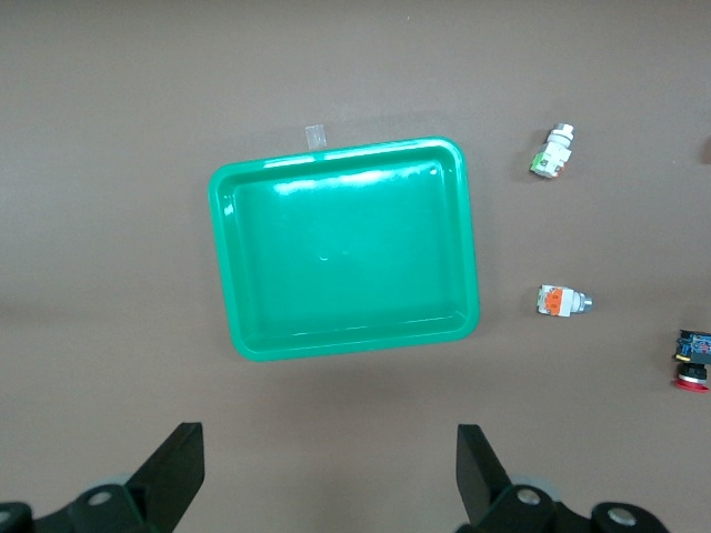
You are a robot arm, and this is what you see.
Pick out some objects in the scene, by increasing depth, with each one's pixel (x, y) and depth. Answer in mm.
white orange toy figure: [549, 161]; 552 mm
white orange toy figure: [553, 300]; 567 mm
clear tape piece: [314, 133]; 569 mm
green plastic tray: [366, 247]; 587 mm

